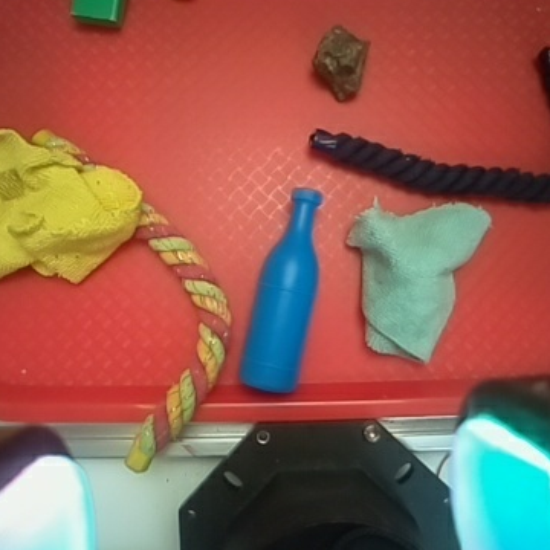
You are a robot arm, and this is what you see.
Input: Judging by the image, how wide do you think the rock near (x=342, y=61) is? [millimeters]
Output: about 31 mm
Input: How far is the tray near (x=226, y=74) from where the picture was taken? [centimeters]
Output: about 31.4 cm
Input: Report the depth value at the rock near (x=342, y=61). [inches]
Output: about 11.8 in
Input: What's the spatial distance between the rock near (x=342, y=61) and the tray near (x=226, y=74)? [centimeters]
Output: about 7.2 cm
